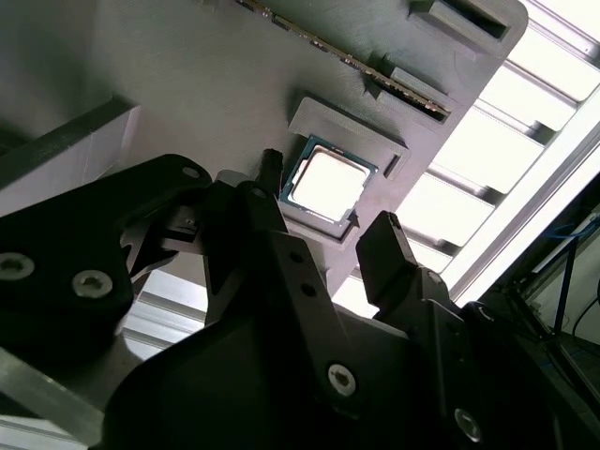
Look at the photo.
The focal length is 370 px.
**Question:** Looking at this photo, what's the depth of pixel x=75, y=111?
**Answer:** Around 17.8 centimeters.

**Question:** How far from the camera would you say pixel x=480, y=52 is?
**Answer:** That's 15.3 centimeters.

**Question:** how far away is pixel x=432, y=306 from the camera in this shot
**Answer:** It's about 9.8 centimeters away.

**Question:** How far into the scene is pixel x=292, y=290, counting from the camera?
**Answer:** 7.7 centimeters.

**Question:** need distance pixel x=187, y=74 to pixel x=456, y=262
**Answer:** approx 18.7 centimeters

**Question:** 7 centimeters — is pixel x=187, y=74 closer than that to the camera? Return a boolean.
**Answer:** false

